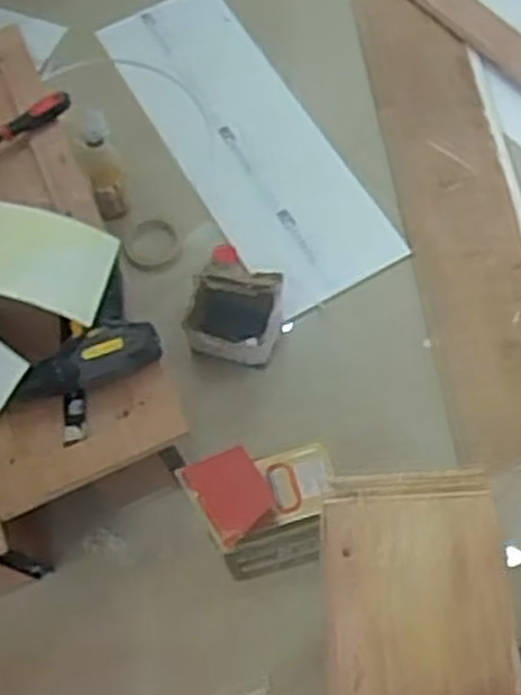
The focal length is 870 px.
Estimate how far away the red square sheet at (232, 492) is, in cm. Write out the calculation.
Edges: (207, 457), (252, 532)
Real size ≈ 10.3 cm
Size in pixels = sqrt((252 - 207)^2 + (532 - 457)^2) = 87 px
Depth = focal length * real size / size in pixels = 870 * 10.3 / 87 = 103.0 cm
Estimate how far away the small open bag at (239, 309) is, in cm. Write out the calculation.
Edges: (236, 266), (237, 364)
Real size ≈ 15.3 cm
Size in pixels = sqrt((237 - 236)^2 + (364 - 266)^2) = 98 px
Depth = focal length * real size / size in pixels = 870 * 15.3 / 98 = 135.8 cm
